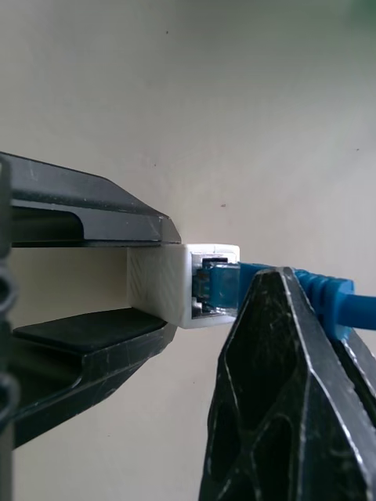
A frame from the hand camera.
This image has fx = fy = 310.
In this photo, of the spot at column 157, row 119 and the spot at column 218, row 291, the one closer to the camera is the spot at column 218, row 291.
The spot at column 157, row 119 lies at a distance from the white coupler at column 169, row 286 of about 5.7 cm.
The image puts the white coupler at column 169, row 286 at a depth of 8.0 cm.
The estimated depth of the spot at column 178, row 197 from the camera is 10.9 cm.
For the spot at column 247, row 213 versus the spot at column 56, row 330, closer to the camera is the spot at column 56, row 330.
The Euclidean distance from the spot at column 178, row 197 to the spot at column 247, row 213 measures 3.0 cm.
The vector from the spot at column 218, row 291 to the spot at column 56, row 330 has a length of 3.8 cm.
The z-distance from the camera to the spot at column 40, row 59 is 8.7 cm.
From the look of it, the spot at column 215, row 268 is 7.5 cm from the camera.
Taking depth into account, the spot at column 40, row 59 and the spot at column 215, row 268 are 7.7 cm apart.
